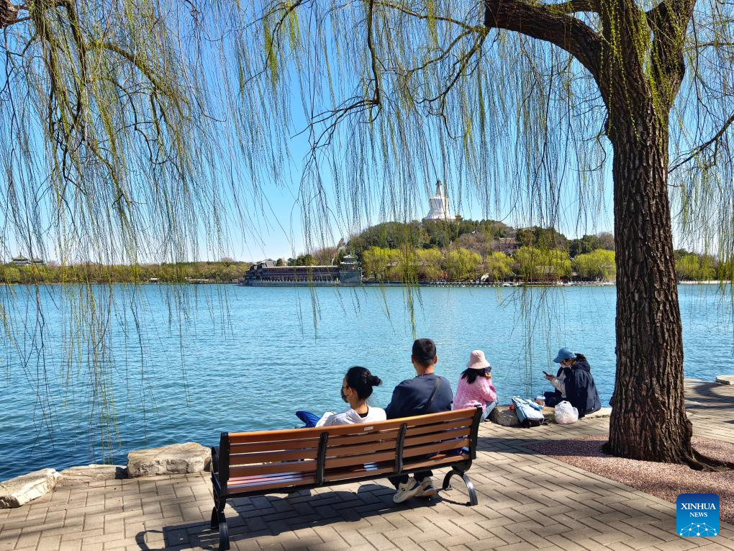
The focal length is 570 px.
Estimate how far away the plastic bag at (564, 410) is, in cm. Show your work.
Edge pixels: (554, 412), (578, 412)
Real size ≈ 29.3 cm
Apparent size = 578 - 554 = 24 px
Distance from the camera = focal length × real size / apparent size = 570 × 29.3 / 24 = 695.9 cm
